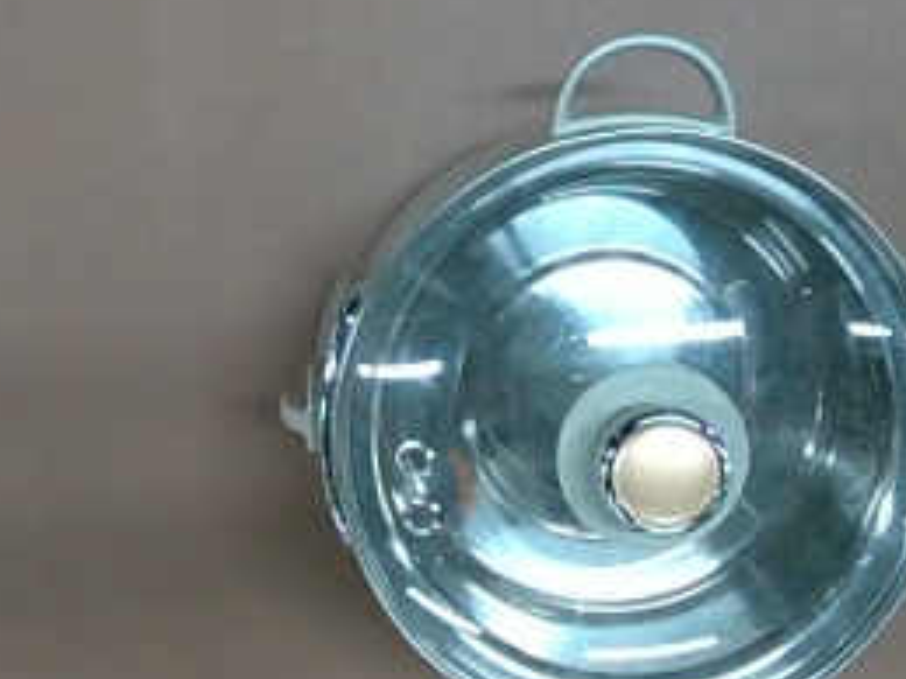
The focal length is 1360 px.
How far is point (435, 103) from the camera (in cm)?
64.3
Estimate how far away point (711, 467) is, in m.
0.482
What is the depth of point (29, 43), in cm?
64.0
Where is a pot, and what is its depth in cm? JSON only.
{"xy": [624, 411], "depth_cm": 48.8}
